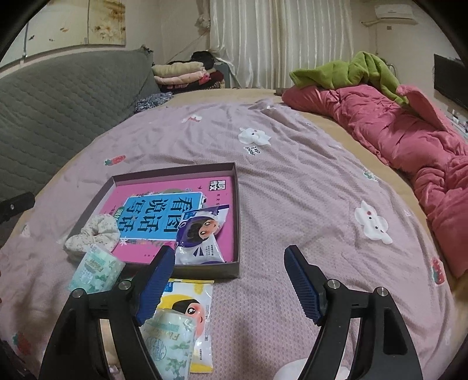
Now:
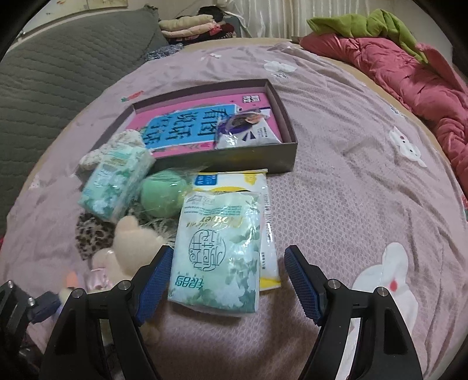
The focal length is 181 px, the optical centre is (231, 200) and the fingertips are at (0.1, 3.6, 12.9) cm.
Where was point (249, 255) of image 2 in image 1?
[180, 358]
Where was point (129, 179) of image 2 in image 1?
[106, 282]
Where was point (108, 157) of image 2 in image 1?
[88, 258]
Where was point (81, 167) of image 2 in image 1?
[67, 249]
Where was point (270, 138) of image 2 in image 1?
[215, 256]
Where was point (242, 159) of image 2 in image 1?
[194, 269]
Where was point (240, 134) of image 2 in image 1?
[192, 248]
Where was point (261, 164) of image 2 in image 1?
[210, 274]
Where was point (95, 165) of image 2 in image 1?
[79, 253]
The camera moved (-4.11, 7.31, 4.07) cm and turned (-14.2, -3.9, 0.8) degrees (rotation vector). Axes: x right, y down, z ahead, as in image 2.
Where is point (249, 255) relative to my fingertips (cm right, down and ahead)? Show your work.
In image 1: (180, 358)
Lens distortion: too large to triangulate
Depth by eye ≈ 9.9 cm
Right of the camera = (x - centre x) × depth / focal length = (249 - 231) × 9.9 / 181 = 1.0 cm
Down from the camera = (y - centre y) × depth / focal length = (255 - 200) × 9.9 / 181 = 3.0 cm
Offset = (right, down, depth) - fingertips = (1.0, 3.0, 9.9) - (0.1, 3.6, 12.9) = (0.9, -0.6, -3.0) cm
Between the fingers? maybe
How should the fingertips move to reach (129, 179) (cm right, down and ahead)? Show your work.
In image 1: (106, 282)
Lens distortion: too large to triangulate
Depth by eye ≈ 14.1 cm
Right of the camera ≈ -9.0 cm
Down from the camera ≈ -1.9 cm
Offset = (right, down, depth) - fingertips = (-9.0, -1.9, 14.1) - (0.1, 3.6, 12.9) = (-9.1, -5.5, 1.2) cm
Between the fingers? no
